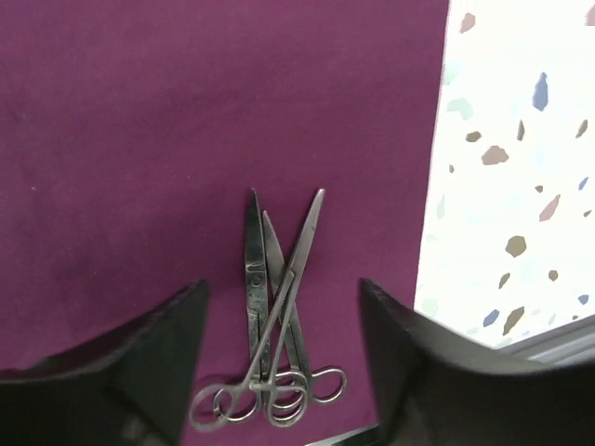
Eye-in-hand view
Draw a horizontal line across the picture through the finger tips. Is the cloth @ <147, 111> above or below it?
Above
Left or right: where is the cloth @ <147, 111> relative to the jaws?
Left
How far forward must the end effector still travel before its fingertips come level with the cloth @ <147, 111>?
Roughly 4.5 cm
